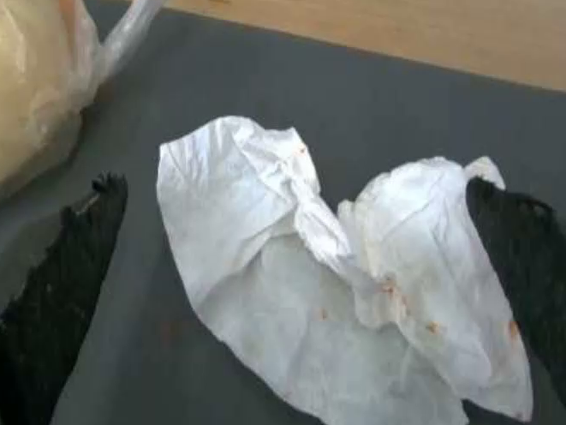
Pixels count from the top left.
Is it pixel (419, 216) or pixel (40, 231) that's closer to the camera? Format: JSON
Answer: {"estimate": "pixel (40, 231)"}
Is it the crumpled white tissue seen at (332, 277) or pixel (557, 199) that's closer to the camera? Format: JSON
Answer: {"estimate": "crumpled white tissue seen at (332, 277)"}
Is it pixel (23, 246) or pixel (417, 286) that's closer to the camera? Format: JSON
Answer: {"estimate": "pixel (23, 246)"}
